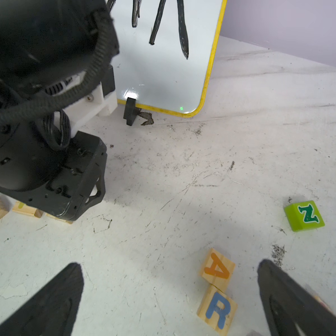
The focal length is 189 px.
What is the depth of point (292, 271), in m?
0.21
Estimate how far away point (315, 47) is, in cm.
38.9
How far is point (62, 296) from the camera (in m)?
0.08
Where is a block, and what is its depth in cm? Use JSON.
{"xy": [217, 269], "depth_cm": 20.2}
